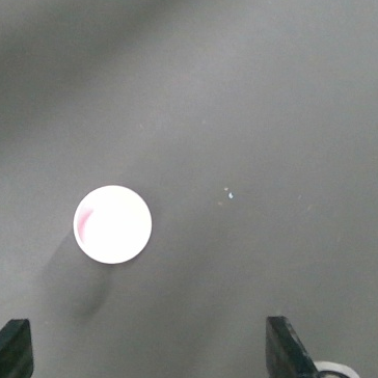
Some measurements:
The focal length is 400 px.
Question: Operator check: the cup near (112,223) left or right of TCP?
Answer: left

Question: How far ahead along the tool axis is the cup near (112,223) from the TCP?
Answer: approximately 291 mm

